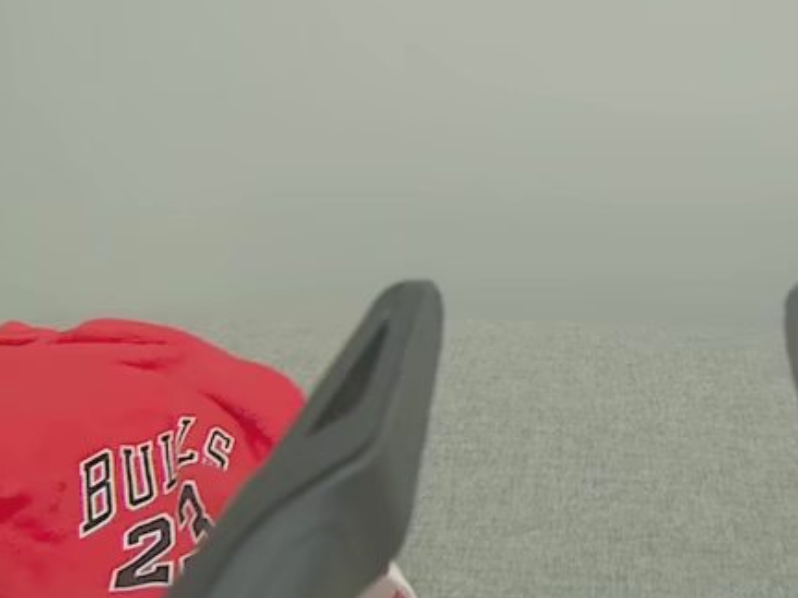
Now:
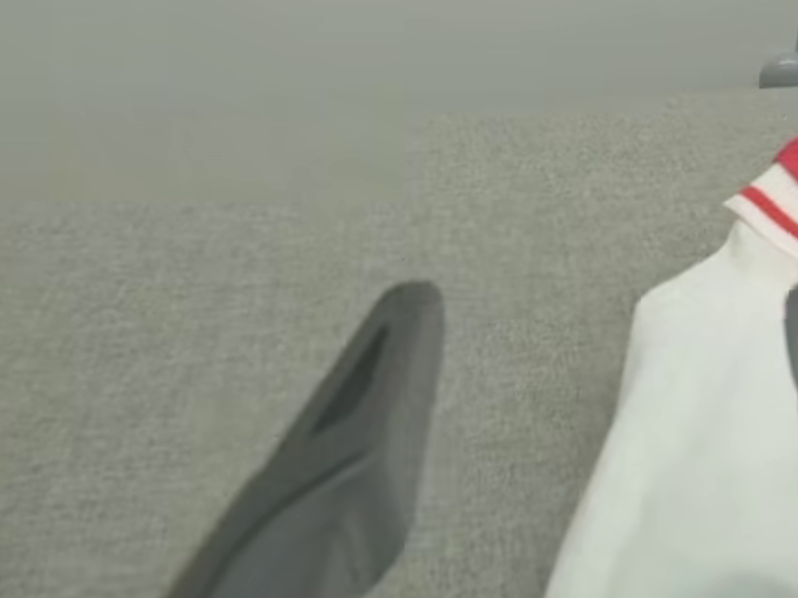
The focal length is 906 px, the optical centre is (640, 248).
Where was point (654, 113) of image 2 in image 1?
out of view
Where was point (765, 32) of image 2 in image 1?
out of view
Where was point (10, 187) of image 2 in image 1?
hidden
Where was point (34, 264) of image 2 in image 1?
hidden
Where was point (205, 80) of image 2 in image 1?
[455, 277]
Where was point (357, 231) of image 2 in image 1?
[612, 405]
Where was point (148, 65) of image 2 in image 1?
[416, 261]
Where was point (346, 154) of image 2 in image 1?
[600, 351]
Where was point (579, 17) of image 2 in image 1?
[755, 258]
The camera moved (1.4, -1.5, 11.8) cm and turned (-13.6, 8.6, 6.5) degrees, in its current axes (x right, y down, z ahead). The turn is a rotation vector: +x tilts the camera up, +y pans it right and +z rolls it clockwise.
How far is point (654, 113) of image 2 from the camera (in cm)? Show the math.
In image 1: out of view, so can't triangulate
Depth by eye ≈ 32.8 cm
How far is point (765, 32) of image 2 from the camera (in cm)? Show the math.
In image 1: out of view, so can't triangulate
Depth by eye ≈ 62.7 cm
